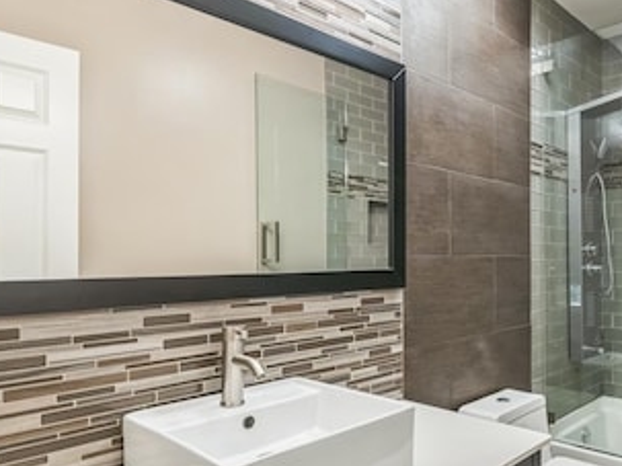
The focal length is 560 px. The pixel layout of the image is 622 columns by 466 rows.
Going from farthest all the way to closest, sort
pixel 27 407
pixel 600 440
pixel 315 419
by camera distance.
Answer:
pixel 600 440, pixel 315 419, pixel 27 407

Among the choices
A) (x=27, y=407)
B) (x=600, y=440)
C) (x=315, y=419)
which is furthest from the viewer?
(x=600, y=440)

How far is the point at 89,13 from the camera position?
124 cm

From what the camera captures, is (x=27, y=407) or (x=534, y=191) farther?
(x=534, y=191)

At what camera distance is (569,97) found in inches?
100

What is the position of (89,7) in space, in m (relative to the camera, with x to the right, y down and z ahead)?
(-0.41, -0.44, 1.24)

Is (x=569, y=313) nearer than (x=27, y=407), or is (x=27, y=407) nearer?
(x=27, y=407)

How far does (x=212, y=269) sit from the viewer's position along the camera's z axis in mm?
1367

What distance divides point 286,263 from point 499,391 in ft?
3.78

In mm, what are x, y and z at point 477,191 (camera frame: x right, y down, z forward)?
(636, -156, 2055)

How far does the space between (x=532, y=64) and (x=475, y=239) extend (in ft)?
3.09

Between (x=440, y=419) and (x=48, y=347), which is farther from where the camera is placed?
(x=440, y=419)

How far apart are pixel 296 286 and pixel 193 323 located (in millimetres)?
284

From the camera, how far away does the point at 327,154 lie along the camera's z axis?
161cm

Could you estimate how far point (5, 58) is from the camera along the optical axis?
114cm

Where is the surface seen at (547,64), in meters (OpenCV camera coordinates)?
(1.10, -0.78, 2.48)

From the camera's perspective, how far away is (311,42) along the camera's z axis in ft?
5.10

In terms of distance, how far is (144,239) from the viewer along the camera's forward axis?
4.18ft

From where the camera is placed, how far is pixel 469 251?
2006mm

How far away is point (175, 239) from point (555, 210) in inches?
74.0

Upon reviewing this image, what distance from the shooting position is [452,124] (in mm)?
1973

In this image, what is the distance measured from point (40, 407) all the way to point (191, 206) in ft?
1.60

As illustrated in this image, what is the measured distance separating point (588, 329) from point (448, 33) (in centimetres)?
157
